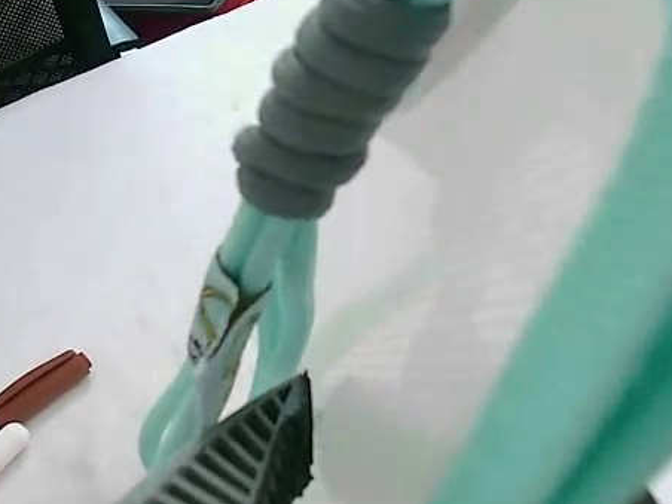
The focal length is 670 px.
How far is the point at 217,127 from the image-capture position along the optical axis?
43.7cm

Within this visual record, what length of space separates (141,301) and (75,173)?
0.13m

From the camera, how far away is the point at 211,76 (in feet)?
1.60

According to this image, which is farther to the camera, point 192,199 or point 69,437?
point 192,199

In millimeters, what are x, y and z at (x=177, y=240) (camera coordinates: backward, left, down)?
(-357, 84, -6)

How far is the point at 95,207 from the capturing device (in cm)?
38.7

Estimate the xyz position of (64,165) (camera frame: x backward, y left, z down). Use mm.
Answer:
(-422, 168, -53)

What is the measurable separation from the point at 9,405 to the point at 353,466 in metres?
0.14

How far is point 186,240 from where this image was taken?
357 mm

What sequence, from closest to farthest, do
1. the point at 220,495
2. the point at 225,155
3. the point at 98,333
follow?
the point at 220,495, the point at 98,333, the point at 225,155

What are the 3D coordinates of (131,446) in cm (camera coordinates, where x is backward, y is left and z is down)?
(-26.5, 8.0, 7.6)

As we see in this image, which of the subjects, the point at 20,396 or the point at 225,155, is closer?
the point at 20,396

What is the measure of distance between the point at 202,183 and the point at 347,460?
0.22 metres

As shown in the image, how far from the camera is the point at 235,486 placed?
0.324 ft

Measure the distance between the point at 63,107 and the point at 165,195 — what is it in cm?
14.4

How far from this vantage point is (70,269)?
349mm

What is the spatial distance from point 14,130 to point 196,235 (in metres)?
0.19

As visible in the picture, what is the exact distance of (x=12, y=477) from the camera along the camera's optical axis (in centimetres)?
25.9

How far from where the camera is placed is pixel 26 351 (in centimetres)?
30.9

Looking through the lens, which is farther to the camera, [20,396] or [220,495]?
[20,396]

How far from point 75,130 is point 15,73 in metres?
0.24

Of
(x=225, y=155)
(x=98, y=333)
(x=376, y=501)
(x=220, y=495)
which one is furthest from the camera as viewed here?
(x=225, y=155)

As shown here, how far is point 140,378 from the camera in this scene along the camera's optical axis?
0.29 metres
